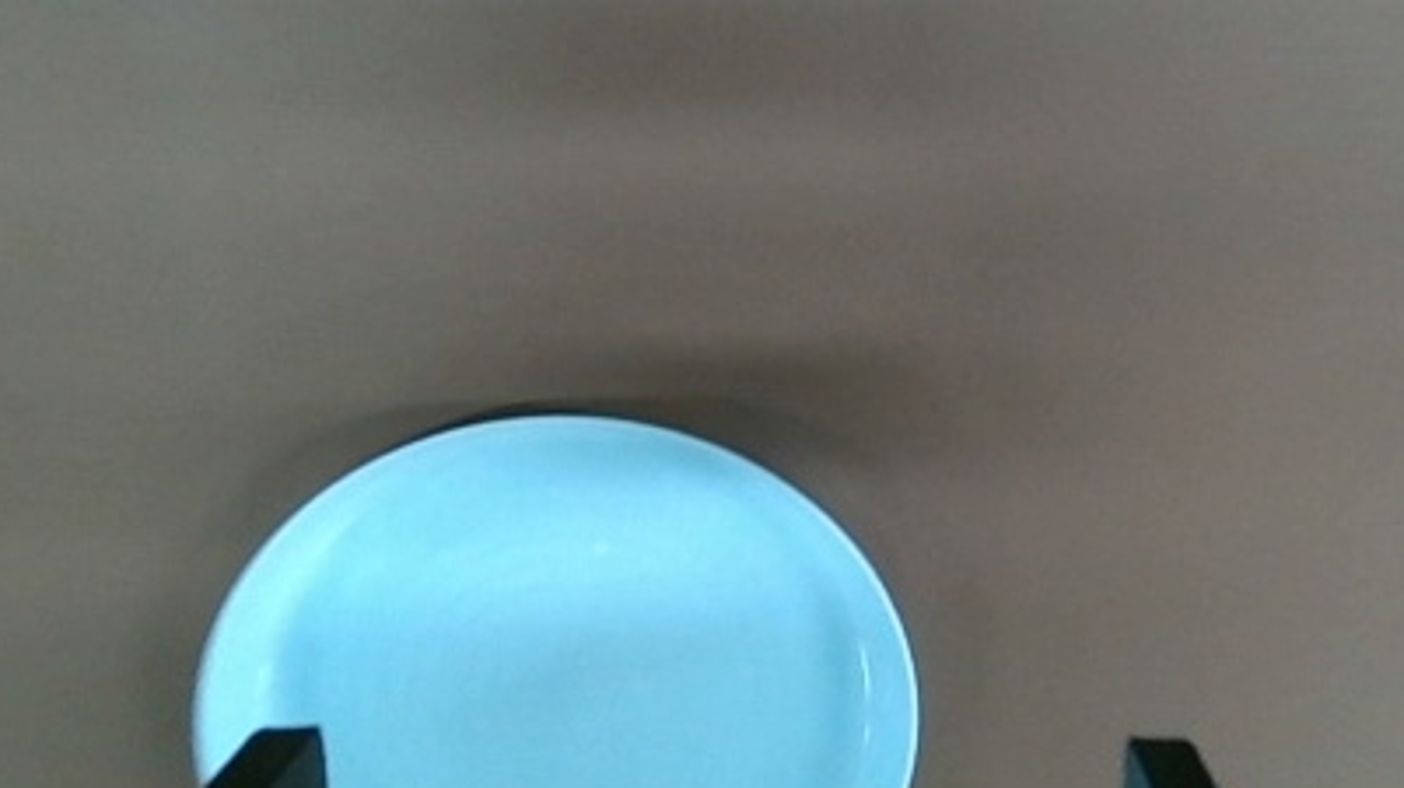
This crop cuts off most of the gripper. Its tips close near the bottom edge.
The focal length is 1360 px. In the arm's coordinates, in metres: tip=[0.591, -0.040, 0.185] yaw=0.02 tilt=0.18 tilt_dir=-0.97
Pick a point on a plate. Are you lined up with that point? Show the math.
Plate: at (596, 667)
Where the gripper would land: (703, 328)
Error right in the picture: about -0.032 m
Error up in the picture: about -0.094 m
Picture right, in the arm's axes = (cos(yaw), sin(yaw)) = (cos(0.02), sin(0.02)) = (1.000, 0.020)
Picture up, in the arm's axes = (-sin(yaw), cos(yaw)) = (-0.020, 1.000)
Move = error right * picture right + error up * picture up = -0.032 * (1.000, 0.020) + (-0.094) * (-0.020, 1.000) = (-0.030, -0.095) m
New position = tip + move = (0.591, -0.040) + (-0.030, -0.095) = (0.561, -0.135) m
Distance to move = sqrt((-0.030)^2 + (-0.095)^2) = 0.100 m
Lined up (within 0.02 m)? 0.100 >= 0.02, so no
